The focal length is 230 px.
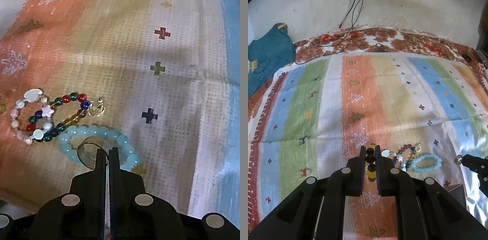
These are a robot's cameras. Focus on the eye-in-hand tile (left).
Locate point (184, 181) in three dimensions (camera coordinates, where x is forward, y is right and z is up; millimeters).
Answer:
(203, 61, -59)

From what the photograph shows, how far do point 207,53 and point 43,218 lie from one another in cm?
25.6

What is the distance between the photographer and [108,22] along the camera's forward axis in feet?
0.930

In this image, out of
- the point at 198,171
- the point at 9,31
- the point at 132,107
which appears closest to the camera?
the point at 198,171

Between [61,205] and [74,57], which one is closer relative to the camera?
[61,205]

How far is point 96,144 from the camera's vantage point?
0.737 feet

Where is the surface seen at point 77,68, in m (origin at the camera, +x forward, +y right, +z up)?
(0.261, -0.050, 0.061)

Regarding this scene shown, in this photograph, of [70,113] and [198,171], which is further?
[70,113]

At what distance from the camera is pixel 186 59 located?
0.251m

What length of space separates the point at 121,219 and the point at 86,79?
20.0 centimetres

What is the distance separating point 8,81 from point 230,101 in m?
0.271

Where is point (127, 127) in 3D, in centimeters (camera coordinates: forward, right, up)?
(22.9, 0.8, -0.7)

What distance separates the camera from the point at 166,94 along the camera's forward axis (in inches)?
9.34

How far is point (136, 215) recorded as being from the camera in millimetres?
78

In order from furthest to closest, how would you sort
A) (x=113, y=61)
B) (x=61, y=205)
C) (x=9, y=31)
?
(x=9, y=31), (x=113, y=61), (x=61, y=205)

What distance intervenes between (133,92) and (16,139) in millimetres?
140

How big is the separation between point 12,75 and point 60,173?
0.476 ft

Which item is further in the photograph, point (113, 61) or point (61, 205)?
point (113, 61)

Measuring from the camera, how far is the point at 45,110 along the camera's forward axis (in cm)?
24.0

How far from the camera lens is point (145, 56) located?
0.257m

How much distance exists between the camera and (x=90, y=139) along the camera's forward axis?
0.227 m

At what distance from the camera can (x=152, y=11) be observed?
0.286m
